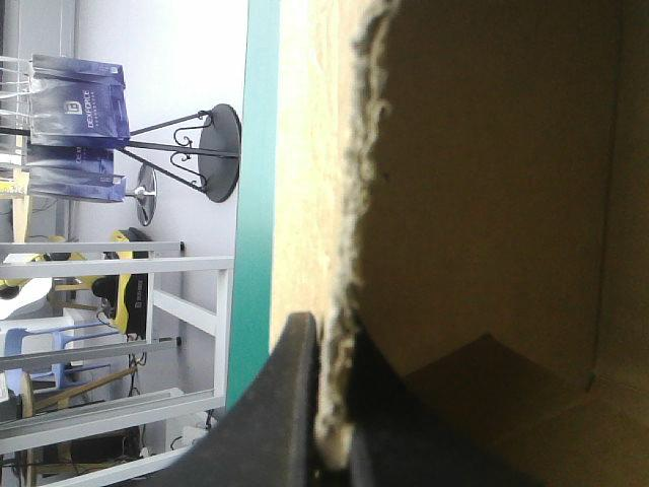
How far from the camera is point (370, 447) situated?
66 mm

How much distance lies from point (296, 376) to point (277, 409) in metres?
0.01

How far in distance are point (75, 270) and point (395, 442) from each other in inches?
77.53

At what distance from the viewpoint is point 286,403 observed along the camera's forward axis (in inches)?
3.12

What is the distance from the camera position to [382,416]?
74 millimetres

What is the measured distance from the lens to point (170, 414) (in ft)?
7.92

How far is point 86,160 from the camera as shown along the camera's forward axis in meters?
2.26

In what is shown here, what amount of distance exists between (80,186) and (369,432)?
96.28 inches

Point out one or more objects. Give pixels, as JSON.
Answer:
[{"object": "black stand", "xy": [192, 152]}]

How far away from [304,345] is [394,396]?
0.02m

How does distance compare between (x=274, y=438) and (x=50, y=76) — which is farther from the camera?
(x=50, y=76)

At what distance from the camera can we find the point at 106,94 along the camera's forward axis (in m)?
2.23

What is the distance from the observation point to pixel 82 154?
2.25m

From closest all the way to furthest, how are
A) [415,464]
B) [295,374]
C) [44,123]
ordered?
[415,464] < [295,374] < [44,123]

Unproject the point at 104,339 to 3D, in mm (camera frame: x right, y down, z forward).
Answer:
(-1601, 896, 3745)

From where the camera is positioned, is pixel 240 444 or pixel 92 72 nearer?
pixel 240 444

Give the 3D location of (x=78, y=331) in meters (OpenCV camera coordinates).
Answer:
(-1.806, 0.840, 3.769)

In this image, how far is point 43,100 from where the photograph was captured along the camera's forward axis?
2110mm
